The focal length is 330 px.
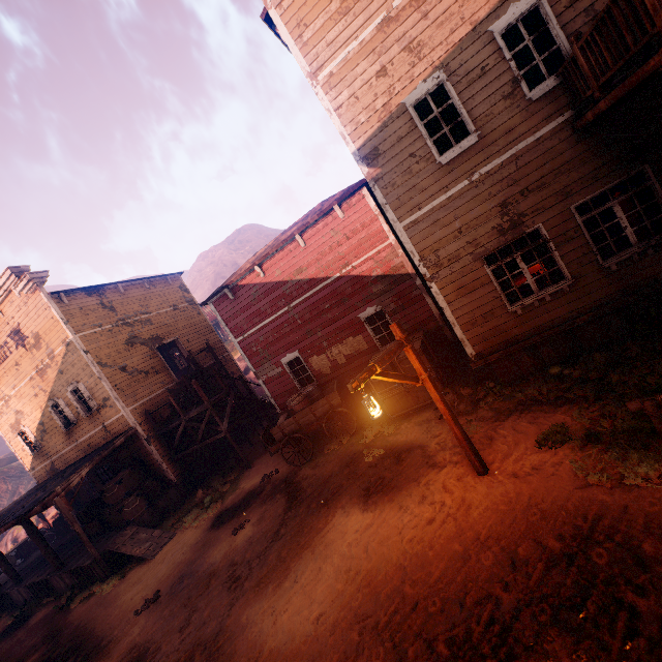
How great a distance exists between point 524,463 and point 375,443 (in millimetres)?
4626

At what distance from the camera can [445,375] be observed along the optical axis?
11.1 metres

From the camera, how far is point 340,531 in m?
7.20

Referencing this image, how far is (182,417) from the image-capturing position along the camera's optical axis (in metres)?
14.8

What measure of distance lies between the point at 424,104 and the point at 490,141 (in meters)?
7.46

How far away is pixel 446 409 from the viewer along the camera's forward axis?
20.2ft

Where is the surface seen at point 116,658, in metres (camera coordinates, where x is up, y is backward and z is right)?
(-7.48, -7.56, -4.90)

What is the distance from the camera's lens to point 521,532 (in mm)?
4867

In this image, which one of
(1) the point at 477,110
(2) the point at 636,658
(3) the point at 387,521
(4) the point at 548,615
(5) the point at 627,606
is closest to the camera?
(2) the point at 636,658

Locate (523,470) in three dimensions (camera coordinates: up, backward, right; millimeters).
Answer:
(-2471, -5879, 3426)

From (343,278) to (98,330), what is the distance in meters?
12.2

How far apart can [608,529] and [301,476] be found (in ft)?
27.2

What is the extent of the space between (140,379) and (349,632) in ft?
49.4

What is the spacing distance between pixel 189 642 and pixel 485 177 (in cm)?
1167

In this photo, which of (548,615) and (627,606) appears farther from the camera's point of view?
(548,615)

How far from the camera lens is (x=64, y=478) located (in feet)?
43.1

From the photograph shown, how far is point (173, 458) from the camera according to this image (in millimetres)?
15562

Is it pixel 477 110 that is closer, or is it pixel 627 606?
pixel 627 606

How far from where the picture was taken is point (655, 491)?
4.34 meters

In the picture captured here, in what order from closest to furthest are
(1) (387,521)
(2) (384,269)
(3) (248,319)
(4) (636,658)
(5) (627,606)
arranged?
(4) (636,658) < (5) (627,606) < (1) (387,521) < (2) (384,269) < (3) (248,319)

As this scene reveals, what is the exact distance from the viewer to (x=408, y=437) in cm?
926

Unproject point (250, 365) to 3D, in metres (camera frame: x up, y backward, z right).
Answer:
(-1.52, -14.52, -3.52)

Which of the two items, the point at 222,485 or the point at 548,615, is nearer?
the point at 548,615
